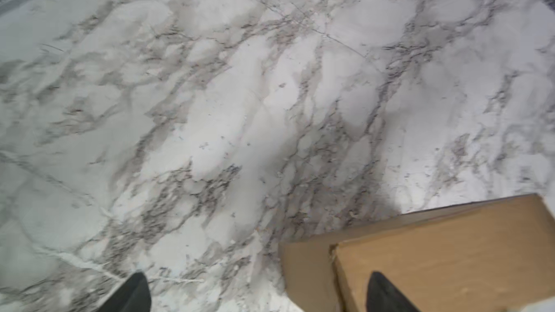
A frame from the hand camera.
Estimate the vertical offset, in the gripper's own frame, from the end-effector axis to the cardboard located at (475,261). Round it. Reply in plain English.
Go 4 cm down.
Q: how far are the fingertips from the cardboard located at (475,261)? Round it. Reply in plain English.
Around 14 cm to the cardboard.
